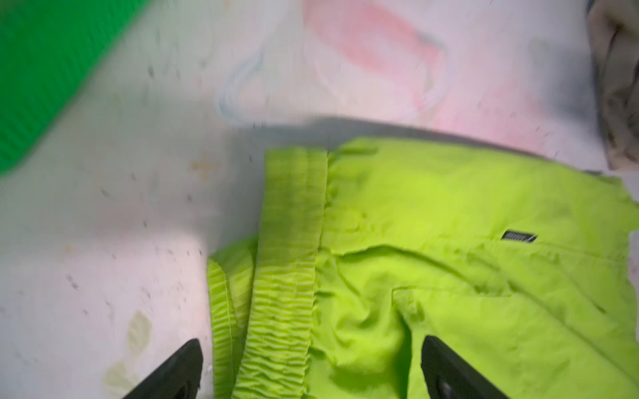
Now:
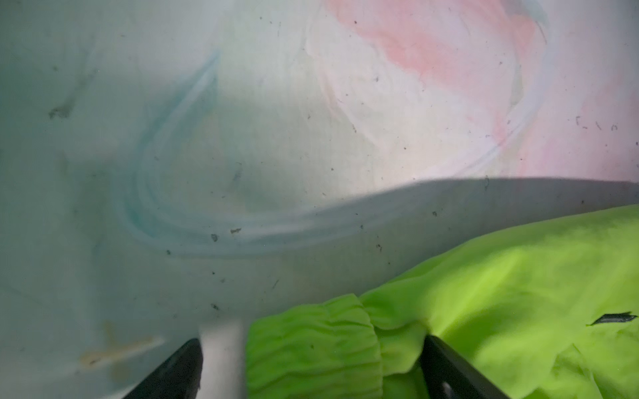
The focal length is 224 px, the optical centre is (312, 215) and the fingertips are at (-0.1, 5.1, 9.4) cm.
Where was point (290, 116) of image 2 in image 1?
[294, 78]
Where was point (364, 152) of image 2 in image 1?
[332, 100]
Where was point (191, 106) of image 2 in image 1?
[250, 68]
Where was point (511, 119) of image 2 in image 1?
[425, 97]
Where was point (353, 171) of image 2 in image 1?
[325, 108]
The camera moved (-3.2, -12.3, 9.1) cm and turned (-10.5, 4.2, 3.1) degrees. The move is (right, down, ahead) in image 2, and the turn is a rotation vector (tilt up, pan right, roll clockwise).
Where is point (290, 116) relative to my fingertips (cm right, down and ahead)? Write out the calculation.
In image 1: (294, 78)
Lens distortion: small, but non-square pixels can throw off triangulation
Depth ≈ 10.7 cm
Right of the camera ≈ -1.1 cm
Down from the camera ≈ -4.4 cm
From the fingertips = (right, down, depth) − fingertips = (-1.1, -4.4, 10.7) − (-0.1, 5.1, 9.4) = (-1.0, -9.5, 1.3) cm
If I closed now, would that point be between the fingertips? no
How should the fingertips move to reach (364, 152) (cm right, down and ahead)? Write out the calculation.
In image 1: (332, 100)
Lens distortion: small, but non-square pixels can throw off triangulation
Depth ≈ 12.2 cm
Right of the camera ≈ 2.9 cm
Down from the camera ≈ -3.2 cm
From the fingertips = (right, down, depth) − fingertips = (2.9, -3.2, 12.2) − (-0.1, 5.1, 9.4) = (3.0, -8.3, 2.8) cm
If I closed now, would that point be between the fingertips? no
